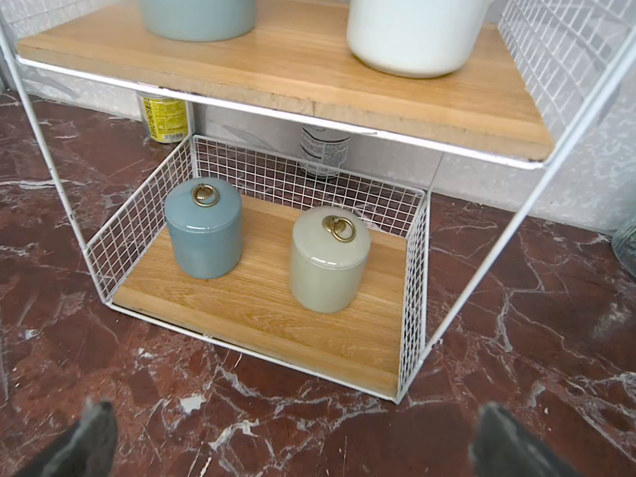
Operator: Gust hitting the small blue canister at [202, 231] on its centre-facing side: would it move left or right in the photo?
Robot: Left.
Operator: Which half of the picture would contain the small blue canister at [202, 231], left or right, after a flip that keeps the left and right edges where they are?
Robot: Left.
